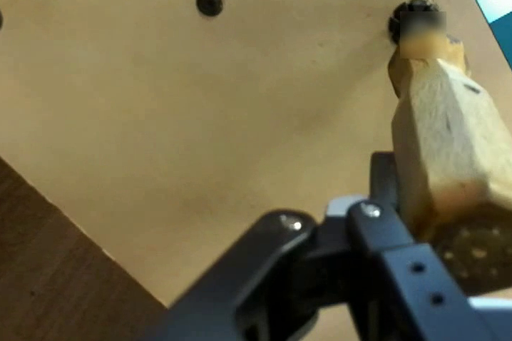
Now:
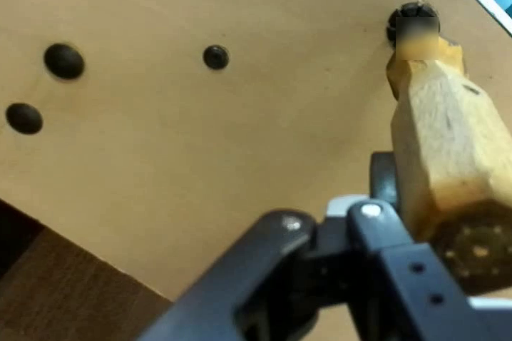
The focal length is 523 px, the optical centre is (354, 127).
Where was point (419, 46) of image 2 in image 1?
[422, 44]
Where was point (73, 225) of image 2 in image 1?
[8, 141]
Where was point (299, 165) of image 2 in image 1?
[266, 133]
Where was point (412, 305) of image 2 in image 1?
on the gripper
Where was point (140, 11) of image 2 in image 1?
out of view
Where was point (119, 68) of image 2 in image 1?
out of view
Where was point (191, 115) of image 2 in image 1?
[168, 56]
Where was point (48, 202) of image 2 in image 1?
out of view
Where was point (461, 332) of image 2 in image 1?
on the gripper
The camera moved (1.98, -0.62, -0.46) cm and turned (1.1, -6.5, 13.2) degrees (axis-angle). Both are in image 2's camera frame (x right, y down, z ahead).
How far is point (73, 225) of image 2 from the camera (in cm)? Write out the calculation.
Same point in image 1: (8, 141)
Lens distortion: small
With the camera's turn undone = (8, 141) rotated by (-1.1, 6.5, -13.2) degrees = (99, 217)
Shift in x = 99 - 73 = 26 px
Pixels from centre = 99 - 354 = -255 px
Depth = (focal length * move right - pixels from centre * move ahead) / shift = (523 * 1.98 - (-255) * (-0.46)) / 26 = (1035.54 - 117.3) / 26 = 918.24 / 26 = 35.3 cm
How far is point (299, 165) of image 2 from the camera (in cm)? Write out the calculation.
Same point in image 1: (266, 133)
Lens distortion: small
With the camera's turn undone = (266, 133) rotated by (-1.1, 6.5, -13.2) degrees = (330, 156)
Shift in x = 330 - 299 = 31 px
Pixels from centre = 330 - 354 = -24 px
Depth = (focal length * move right - pixels from centre * move ahead) / shift = (523 * 1.98 - (-24) * (-0.46)) / 31 = (1035.54 - 11.04) / 31 = 1024.5 / 31 = 33.0 cm
